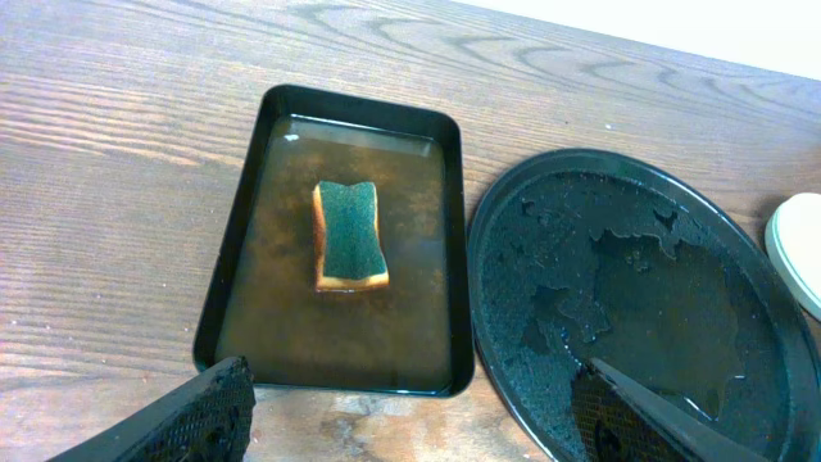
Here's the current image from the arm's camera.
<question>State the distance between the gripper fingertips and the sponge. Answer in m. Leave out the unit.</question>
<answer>0.227</answer>
